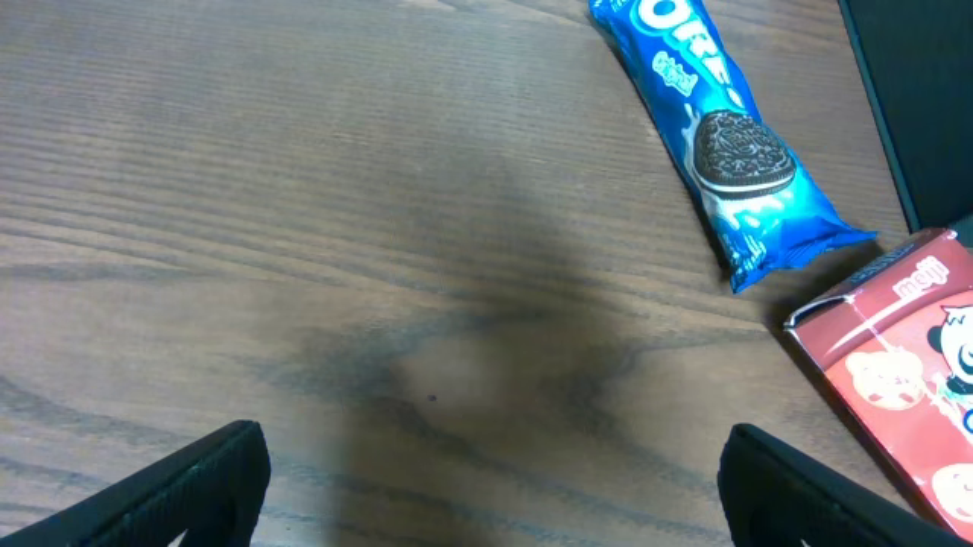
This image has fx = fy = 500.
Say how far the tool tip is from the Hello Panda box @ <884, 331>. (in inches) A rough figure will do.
about 6 in
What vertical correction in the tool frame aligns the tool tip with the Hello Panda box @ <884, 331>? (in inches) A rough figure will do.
down by 1 in
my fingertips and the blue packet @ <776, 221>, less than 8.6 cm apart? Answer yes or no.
no
